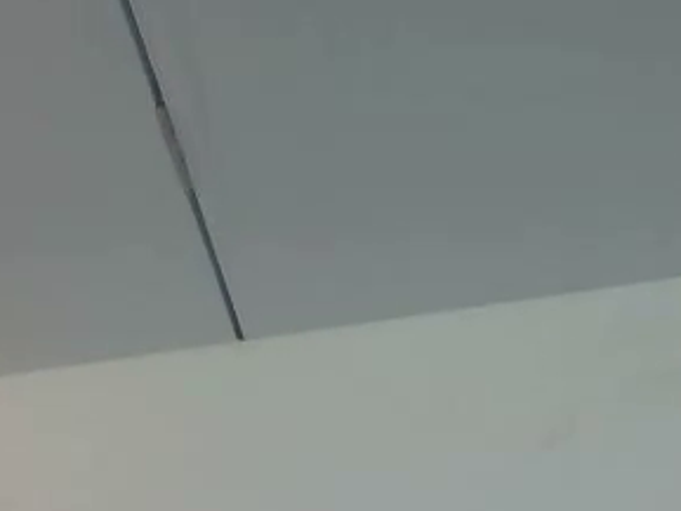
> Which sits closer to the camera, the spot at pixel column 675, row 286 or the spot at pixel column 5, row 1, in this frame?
the spot at pixel column 5, row 1
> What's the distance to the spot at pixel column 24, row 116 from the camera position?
61.0 cm
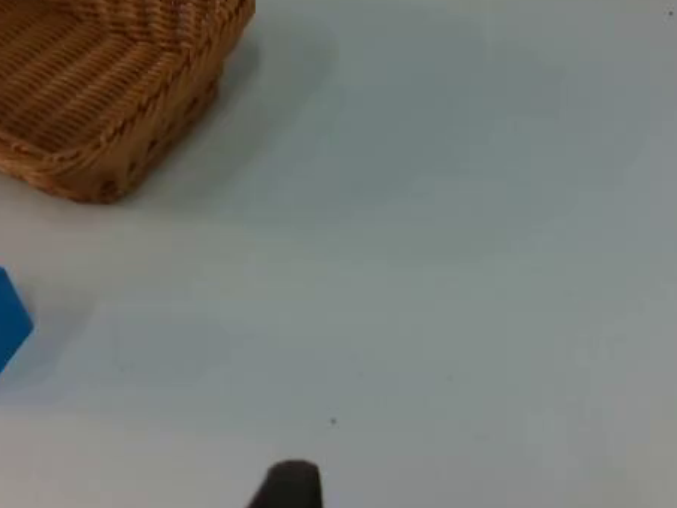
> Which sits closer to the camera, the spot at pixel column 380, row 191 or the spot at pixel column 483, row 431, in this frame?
the spot at pixel column 483, row 431
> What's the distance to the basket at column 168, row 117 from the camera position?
53.1 cm
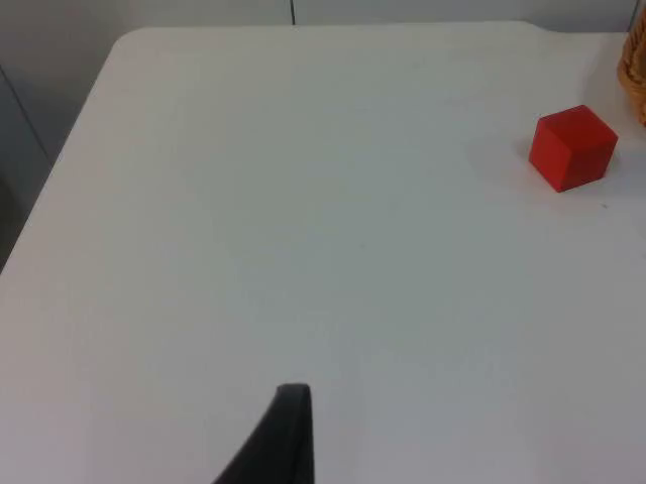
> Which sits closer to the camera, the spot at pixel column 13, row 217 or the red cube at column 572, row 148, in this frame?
the red cube at column 572, row 148
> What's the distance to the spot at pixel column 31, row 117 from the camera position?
87.8 cm
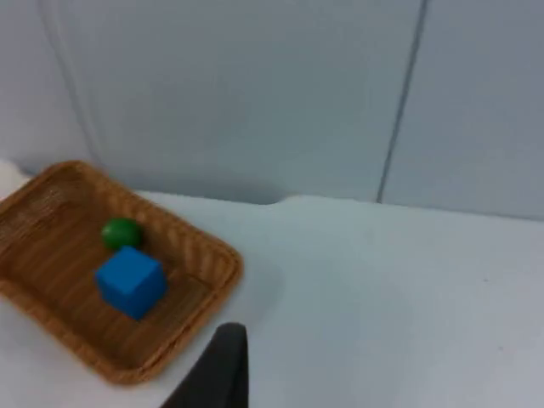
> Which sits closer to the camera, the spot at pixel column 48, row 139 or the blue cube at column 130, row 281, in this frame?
the blue cube at column 130, row 281
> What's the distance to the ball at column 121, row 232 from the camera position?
61.2 cm
